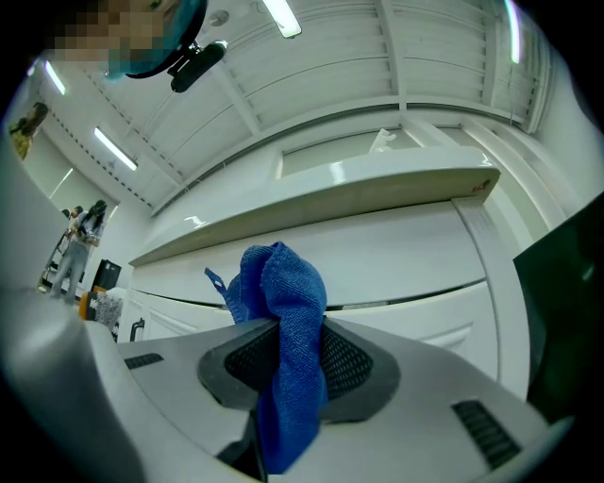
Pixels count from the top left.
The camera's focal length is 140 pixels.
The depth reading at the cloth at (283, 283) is 95 mm.
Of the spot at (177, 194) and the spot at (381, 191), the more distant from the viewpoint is the spot at (177, 194).
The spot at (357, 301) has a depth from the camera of 109 mm.
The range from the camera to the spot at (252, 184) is 1274 mm.
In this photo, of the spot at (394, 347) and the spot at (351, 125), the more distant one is the spot at (351, 125).
